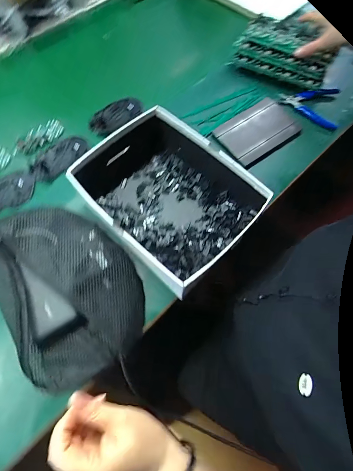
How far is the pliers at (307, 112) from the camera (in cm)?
59.4
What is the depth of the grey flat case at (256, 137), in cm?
55.8
